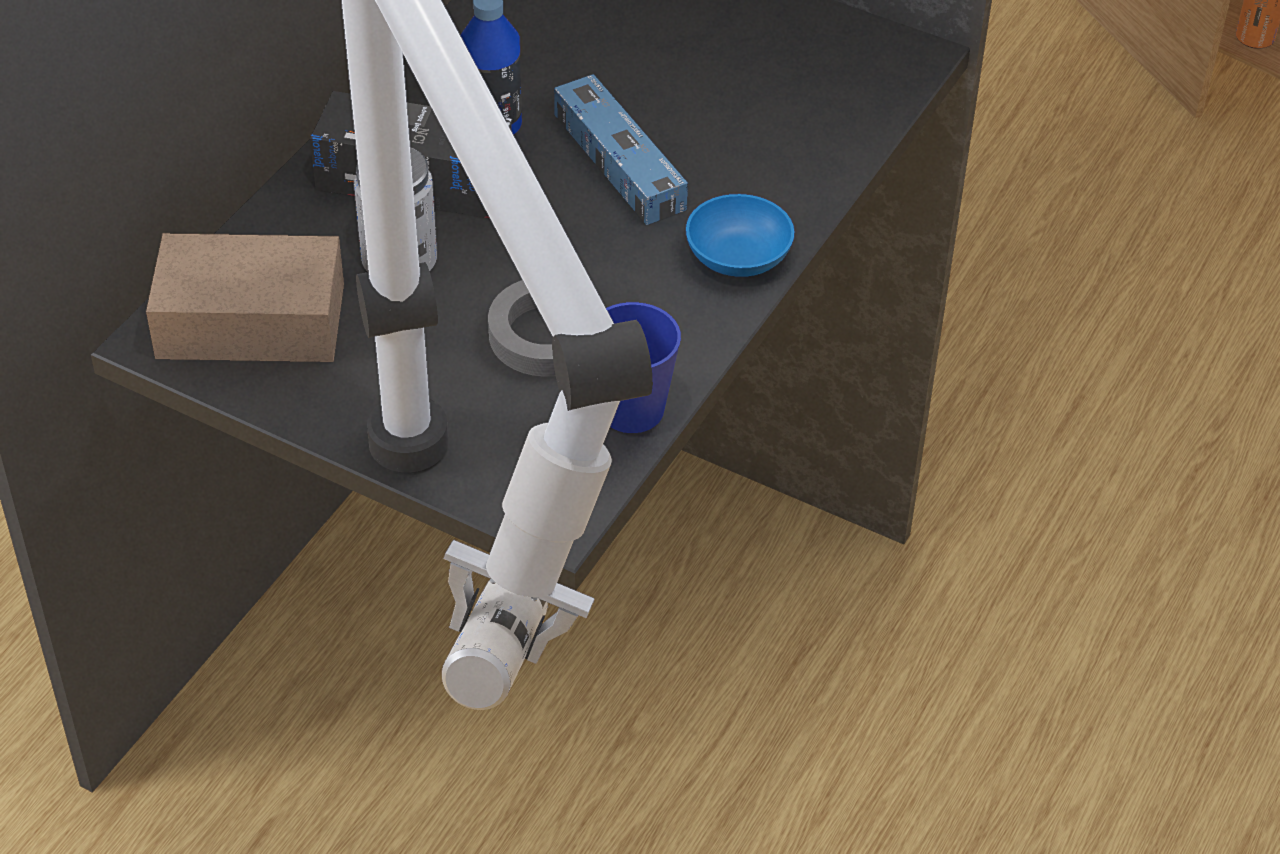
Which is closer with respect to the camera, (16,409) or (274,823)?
(16,409)

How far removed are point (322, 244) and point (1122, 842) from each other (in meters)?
1.306

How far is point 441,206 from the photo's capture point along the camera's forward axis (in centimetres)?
245.3

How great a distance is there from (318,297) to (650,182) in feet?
1.236

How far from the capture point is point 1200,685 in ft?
10.250

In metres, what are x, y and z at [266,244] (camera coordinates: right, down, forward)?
(-0.364, -0.178, 2.323)

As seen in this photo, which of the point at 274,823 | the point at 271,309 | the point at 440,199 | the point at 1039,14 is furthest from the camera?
the point at 1039,14

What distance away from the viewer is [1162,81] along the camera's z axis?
395.1cm

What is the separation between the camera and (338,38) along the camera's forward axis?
282.1 cm

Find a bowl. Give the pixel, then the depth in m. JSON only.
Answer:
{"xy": [739, 234], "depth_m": 2.434}

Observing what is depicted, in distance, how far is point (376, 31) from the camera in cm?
186.4

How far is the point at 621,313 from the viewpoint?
7.319 feet

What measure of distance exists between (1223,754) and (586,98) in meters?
1.229

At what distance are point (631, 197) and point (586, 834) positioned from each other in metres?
0.895

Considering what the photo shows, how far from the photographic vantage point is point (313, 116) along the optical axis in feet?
9.310

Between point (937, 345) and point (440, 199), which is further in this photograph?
point (937, 345)

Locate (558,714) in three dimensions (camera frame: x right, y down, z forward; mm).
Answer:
(-105, 371, 3077)

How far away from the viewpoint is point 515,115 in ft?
8.285
